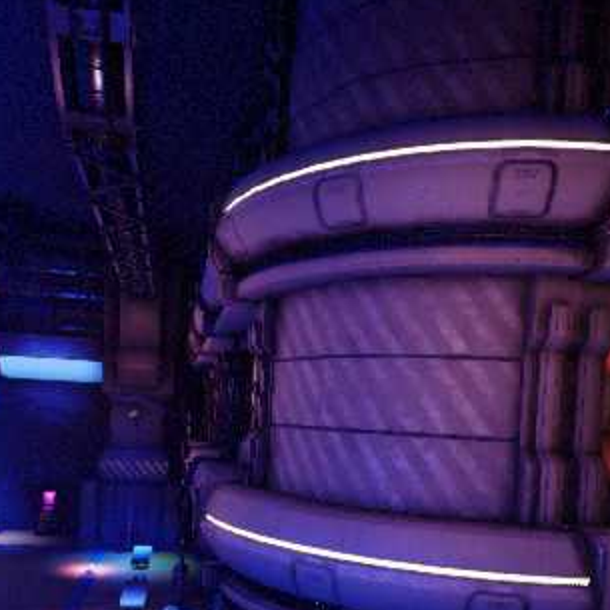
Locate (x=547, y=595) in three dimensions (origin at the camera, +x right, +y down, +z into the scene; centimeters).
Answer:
(261, 315, 662)

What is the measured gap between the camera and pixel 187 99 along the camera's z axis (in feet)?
49.4

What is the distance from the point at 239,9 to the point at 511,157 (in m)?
6.51

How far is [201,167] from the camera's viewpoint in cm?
1883

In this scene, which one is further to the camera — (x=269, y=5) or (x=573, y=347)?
(x=269, y=5)

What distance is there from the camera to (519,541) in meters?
6.89

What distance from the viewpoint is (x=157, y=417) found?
26194 mm

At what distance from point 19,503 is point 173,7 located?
2318 centimetres

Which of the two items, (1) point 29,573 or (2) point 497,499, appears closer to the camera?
(2) point 497,499

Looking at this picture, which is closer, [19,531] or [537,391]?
[537,391]

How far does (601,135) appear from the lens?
7571mm

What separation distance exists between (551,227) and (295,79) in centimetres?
488

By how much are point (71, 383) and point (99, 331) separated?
2754 millimetres

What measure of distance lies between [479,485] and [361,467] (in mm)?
1492

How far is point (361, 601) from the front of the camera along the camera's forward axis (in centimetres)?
705

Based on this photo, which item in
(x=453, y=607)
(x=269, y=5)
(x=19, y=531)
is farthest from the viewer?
(x=19, y=531)

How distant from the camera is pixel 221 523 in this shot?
885 cm

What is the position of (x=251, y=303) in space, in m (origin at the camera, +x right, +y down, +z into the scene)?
(-0.90, 0.05, 10.57)

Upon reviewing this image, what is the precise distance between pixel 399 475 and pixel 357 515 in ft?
2.84

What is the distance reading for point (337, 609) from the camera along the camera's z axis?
7.53 m

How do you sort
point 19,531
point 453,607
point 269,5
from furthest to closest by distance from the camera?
point 19,531
point 269,5
point 453,607

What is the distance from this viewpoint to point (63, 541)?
2530 cm

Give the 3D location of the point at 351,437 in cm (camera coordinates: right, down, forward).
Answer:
(60, 181, 842)
